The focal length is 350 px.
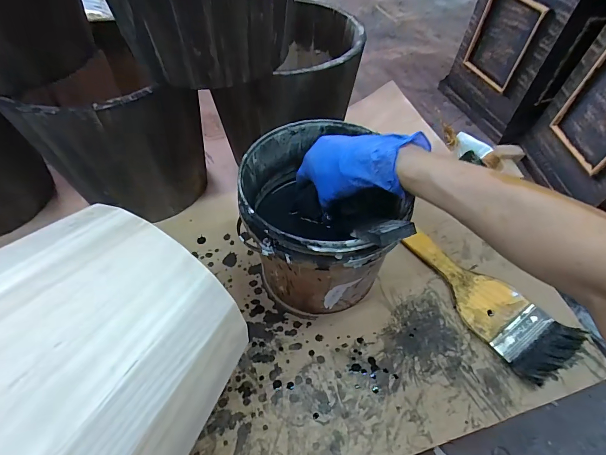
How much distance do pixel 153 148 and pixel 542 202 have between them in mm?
392

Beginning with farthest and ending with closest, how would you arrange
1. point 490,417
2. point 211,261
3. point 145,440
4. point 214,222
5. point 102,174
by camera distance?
point 214,222 > point 211,261 > point 102,174 > point 490,417 > point 145,440

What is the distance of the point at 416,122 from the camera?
57.4 centimetres

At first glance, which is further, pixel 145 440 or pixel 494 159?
pixel 494 159

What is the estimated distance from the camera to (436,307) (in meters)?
0.433

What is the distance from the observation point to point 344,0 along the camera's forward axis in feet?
3.371

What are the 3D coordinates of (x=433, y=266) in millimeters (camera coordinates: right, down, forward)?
(175, 52, 458)

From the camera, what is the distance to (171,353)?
0.213 meters

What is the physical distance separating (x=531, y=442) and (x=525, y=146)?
0.818m

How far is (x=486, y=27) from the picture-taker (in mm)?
614

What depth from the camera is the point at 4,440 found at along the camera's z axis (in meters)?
0.151

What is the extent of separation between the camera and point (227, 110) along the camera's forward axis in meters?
0.491

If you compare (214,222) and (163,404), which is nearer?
(163,404)

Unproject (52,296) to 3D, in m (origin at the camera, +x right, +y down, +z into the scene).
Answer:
(-0.134, 0.037, 0.189)

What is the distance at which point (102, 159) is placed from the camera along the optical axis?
0.397 meters

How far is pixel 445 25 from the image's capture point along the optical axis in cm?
97.0

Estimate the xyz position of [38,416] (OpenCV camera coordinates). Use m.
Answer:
(-0.119, 0.085, 0.160)

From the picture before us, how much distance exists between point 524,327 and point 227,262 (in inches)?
14.65

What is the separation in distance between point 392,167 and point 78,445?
26.1 centimetres

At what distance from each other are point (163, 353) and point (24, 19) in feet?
1.133

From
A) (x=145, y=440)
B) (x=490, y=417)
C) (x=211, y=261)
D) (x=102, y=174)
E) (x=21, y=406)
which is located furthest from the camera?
(x=211, y=261)

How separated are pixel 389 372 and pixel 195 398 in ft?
0.769

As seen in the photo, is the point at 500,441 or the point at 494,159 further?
the point at 500,441
